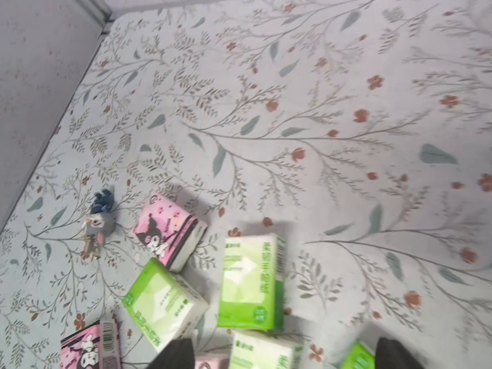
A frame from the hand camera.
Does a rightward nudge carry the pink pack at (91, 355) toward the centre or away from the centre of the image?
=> Toward the centre.
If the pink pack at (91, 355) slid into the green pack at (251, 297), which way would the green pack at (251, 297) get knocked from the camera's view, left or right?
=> Right.
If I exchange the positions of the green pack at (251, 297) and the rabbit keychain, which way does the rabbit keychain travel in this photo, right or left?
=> Right.
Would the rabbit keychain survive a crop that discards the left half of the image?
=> No.
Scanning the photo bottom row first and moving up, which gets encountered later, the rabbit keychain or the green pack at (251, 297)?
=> The rabbit keychain.
